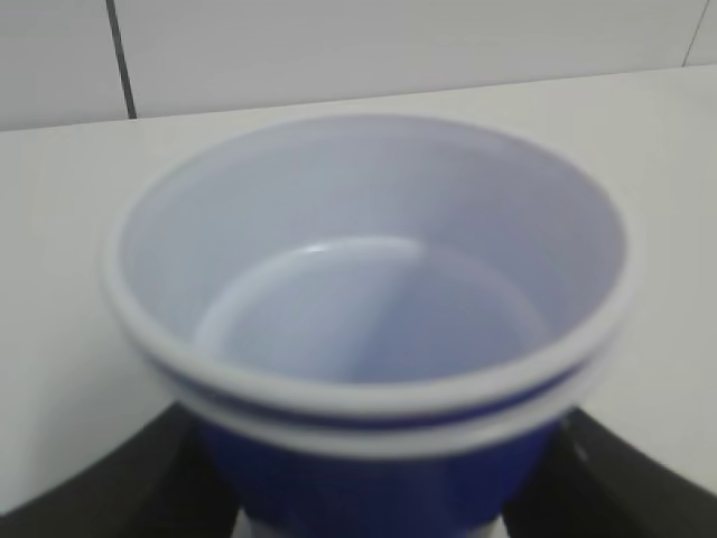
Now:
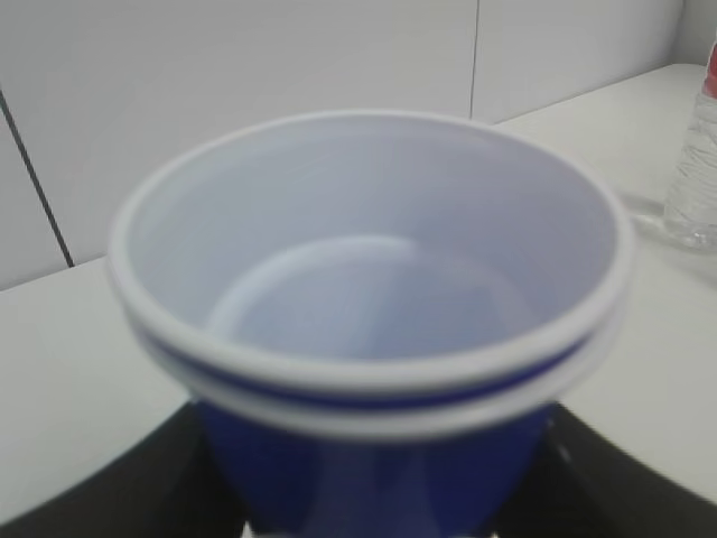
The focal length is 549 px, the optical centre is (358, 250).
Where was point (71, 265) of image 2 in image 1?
[133, 116]
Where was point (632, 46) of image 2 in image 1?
out of view
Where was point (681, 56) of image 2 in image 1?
out of view
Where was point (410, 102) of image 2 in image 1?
out of view
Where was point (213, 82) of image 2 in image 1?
out of view
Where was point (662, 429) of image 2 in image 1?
out of view
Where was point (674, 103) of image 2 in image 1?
out of view
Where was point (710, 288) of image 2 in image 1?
out of view
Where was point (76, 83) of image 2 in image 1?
out of view
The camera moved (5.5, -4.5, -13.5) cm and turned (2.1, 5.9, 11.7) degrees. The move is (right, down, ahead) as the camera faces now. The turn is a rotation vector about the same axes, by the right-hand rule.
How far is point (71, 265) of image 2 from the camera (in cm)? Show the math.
Same point in image 1: (133, 116)
Lens distortion: small
Corrected for the turn = (133, 116) rotated by (-2.1, -5.9, -11.7) degrees = (44, 187)
Shift in y = 187 - 265 = -78 px
Pixels from centre = 187 - 250 = -63 px
Depth = (focal length * move down - pixels from centre * move ahead) / shift = (549 * (-4.5) - (-63) * (-13.5)) / (-78) = (-2470.5 - 850.5) / (-78) = -3321 / (-78) = 42.6 cm
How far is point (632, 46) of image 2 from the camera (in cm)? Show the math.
Same point in image 1: out of view, so can't triangulate
Depth by eye: about 70.6 cm
